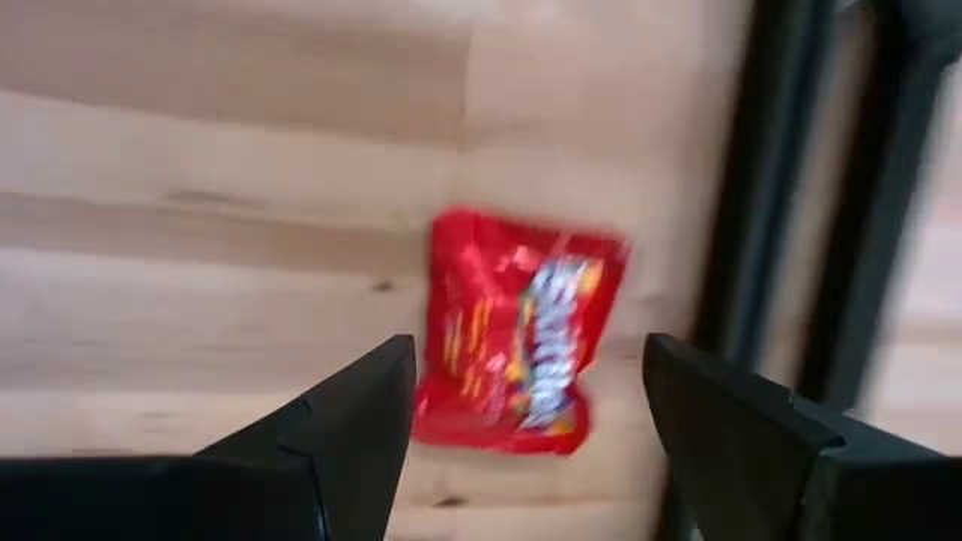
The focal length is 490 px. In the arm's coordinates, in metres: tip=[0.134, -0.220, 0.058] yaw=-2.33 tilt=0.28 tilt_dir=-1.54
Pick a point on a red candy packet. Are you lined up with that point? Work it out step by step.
Red candy packet: at (526, 278)
Going straight down, the gripper lands at: (487, 296)
Gap right in the image ≈ 0.014 m
Gap up in the image ≈ 0.005 m
Image right, in the arm's axes = (cos(yaw), sin(yaw)) = (cos(-2.33), sin(-2.33)) = (-0.688, -0.725)
Image up, in the arm's axes = (-sin(yaw), cos(yaw)) = (0.725, -0.688)
Move = gap right * image right + gap up * image up = 0.014 * (-0.688, -0.725) + 0.005 * (0.725, -0.688) = (-0.006, -0.014) m
Goal = tip + move = (0.134, -0.220) + (-0.006, -0.014) = (0.128, -0.234) m
Length of the move = sqrt((-0.006)^2 + (-0.014)^2) = 0.015 m
Lined up (within 0.02 m)? 0.015 < 0.02, so yes
